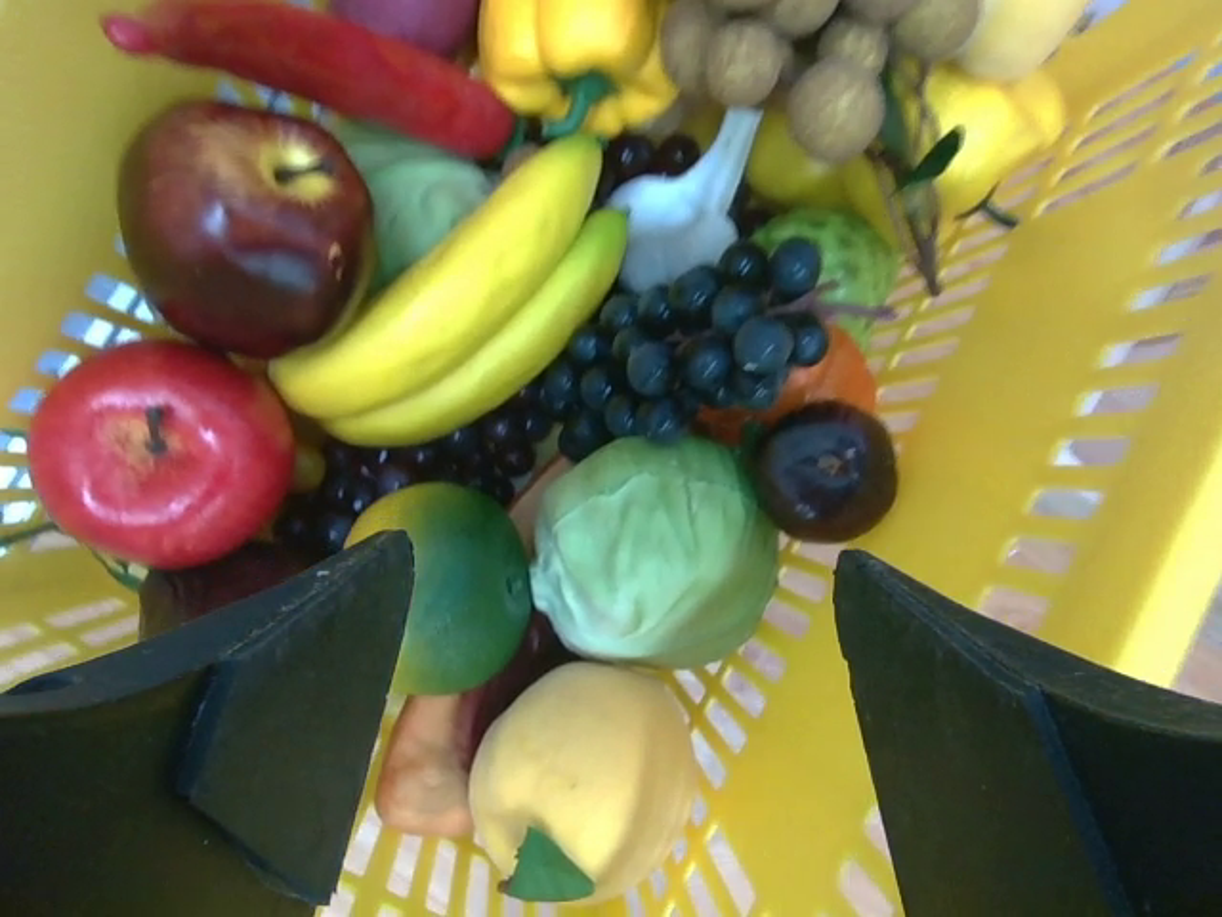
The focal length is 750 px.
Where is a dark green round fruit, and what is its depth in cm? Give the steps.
Location: (455, 583)
Edges: (417, 486), (479, 687)
Span in pixels = √((479 - 417)² + (687 - 486)²) = 210 px
True span ≈ 7.4 cm
Distance from the camera = focal length · true span / span in pixels = 750 · 7.4 / 210 = 26.4 cm
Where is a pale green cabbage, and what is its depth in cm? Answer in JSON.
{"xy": [653, 551], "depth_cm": 25.1}
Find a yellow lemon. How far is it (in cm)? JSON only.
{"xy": [583, 774], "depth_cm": 24.1}
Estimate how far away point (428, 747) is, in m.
0.291
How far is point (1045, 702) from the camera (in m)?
0.075
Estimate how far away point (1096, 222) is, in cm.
24.4
